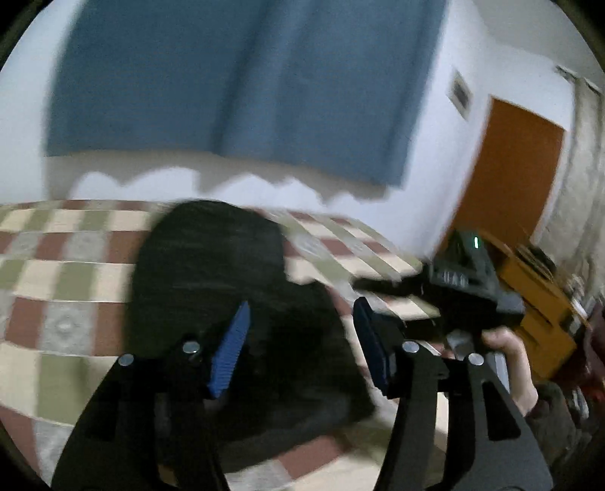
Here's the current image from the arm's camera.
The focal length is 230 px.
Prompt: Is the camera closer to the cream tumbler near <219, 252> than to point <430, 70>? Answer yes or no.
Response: no cream tumbler in this image

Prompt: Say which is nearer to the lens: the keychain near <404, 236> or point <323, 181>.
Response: can't see any keychain

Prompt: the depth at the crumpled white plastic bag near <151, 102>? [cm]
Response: not in view

